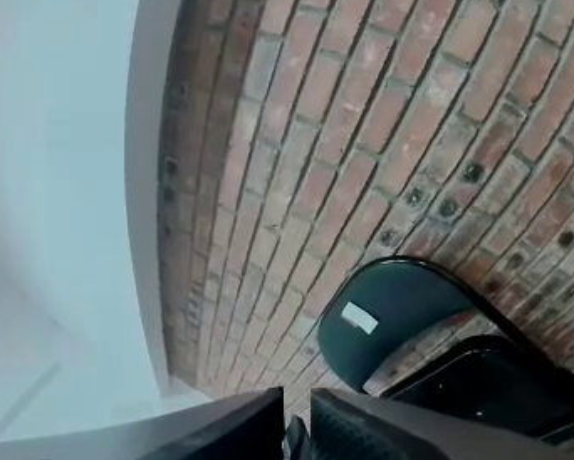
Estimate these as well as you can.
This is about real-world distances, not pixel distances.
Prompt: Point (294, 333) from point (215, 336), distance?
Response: 33.6cm.

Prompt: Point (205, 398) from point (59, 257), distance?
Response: 101.5cm.

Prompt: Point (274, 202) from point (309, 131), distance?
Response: 15.7cm.

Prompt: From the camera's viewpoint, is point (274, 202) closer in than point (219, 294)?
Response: Yes.

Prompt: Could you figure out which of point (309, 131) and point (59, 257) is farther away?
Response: Point (59, 257).

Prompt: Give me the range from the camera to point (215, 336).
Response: 83.6cm.

